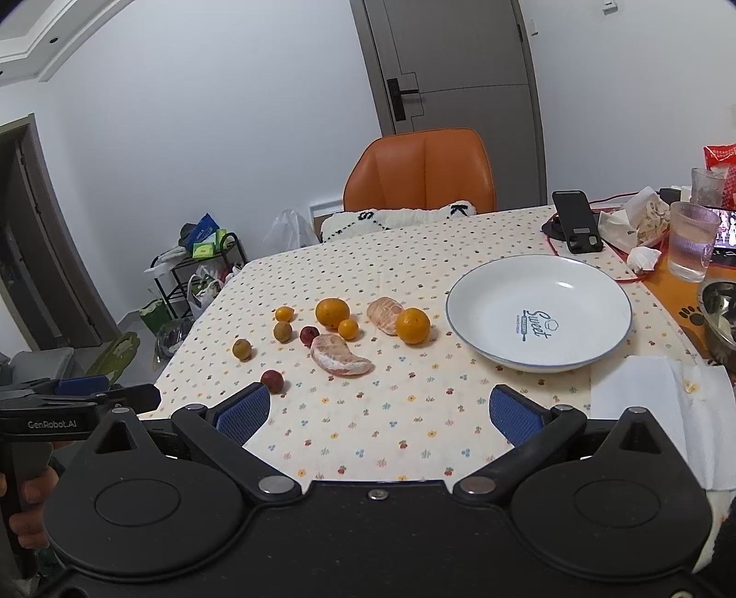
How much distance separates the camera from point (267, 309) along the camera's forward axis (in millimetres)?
535

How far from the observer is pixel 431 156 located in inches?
36.79

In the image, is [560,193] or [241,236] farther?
[241,236]

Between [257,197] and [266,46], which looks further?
[257,197]

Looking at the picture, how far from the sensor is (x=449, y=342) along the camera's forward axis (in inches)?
14.72

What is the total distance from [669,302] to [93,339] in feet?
11.323

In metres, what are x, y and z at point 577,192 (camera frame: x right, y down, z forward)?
(0.342, -0.190, 0.497)

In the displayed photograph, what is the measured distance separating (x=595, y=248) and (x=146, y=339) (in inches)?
104.57

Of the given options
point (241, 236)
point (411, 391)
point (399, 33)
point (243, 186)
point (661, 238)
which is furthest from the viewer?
point (241, 236)

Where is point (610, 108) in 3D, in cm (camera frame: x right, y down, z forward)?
(85.5, -72.3, 89.9)

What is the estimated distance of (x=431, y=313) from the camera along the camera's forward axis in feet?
1.407

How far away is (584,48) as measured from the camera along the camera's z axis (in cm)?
88.1

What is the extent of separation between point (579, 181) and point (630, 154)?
1.528 feet

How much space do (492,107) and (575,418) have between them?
192.0 centimetres

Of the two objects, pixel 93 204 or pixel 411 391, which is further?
pixel 93 204

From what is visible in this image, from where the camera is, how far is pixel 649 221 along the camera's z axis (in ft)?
1.335

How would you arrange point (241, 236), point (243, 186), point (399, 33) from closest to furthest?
point (399, 33) → point (243, 186) → point (241, 236)

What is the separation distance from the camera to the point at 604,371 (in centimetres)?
27.1

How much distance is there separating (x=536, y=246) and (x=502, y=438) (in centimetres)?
36.4

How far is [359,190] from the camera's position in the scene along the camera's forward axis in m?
1.013

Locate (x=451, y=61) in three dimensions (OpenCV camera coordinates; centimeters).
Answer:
(37.8, -126.2, 143.7)

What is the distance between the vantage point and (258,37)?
136.5 centimetres

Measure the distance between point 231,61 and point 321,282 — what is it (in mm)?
1735
